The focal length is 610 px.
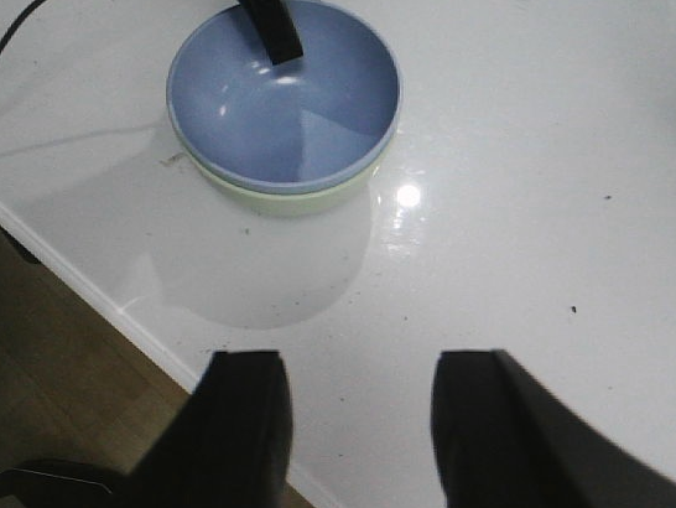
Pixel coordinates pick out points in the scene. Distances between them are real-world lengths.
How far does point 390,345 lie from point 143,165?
7.96 inches

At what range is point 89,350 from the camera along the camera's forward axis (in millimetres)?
1180

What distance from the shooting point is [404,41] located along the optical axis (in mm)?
472

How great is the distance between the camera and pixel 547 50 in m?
0.475

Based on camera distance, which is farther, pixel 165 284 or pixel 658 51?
pixel 658 51

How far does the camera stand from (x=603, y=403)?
0.351m

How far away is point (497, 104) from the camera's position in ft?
1.465

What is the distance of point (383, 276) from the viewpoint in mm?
379

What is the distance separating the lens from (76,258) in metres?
0.376

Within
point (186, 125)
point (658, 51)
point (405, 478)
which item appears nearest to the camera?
point (405, 478)

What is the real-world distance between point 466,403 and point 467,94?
387 millimetres

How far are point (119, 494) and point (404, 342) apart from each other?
290 millimetres

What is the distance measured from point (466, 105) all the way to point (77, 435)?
97.0cm

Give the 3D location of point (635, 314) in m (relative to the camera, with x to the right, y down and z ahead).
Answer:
(0.183, 0.037, 0.377)

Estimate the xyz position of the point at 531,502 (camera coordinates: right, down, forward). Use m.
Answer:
(0.025, 0.032, 0.081)

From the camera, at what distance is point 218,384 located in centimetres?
9.9

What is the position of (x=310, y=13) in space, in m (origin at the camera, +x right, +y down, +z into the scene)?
(-0.017, -0.150, 0.377)

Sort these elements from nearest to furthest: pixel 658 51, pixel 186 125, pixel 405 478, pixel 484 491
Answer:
pixel 484 491, pixel 405 478, pixel 186 125, pixel 658 51

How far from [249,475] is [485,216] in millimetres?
345

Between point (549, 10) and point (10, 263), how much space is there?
1145 millimetres

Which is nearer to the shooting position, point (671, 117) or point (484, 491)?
point (484, 491)

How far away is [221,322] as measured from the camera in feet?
1.185

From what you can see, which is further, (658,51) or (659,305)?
(658,51)
